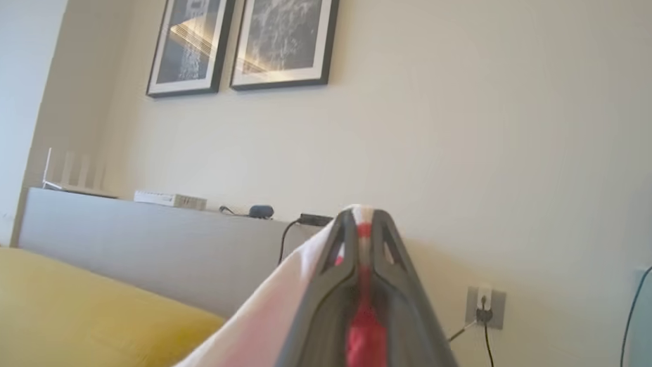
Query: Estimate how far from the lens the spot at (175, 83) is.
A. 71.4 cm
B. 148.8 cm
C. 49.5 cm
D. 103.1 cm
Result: B
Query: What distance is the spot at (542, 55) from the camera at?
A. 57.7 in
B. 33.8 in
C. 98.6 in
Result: B
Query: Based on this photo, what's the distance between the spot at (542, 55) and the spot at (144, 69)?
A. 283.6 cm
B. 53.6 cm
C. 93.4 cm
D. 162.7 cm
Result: D
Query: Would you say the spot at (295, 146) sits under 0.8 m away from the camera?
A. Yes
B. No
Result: B
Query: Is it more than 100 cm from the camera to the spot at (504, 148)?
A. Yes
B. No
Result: B
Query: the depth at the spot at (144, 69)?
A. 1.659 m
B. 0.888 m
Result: A
